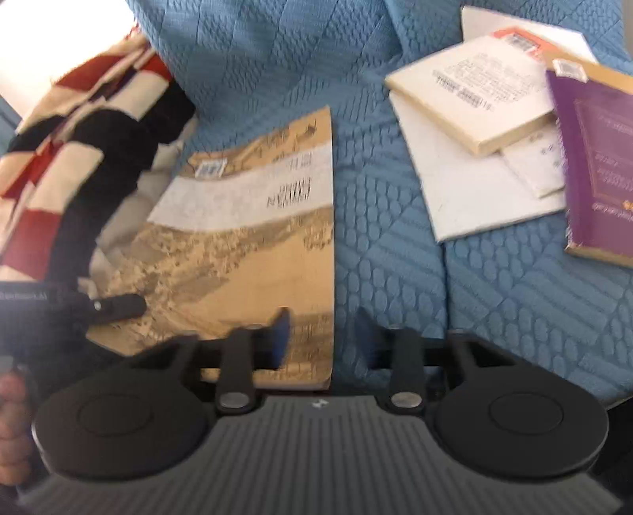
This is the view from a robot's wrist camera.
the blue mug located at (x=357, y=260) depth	not found
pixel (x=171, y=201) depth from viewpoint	13.2 inches
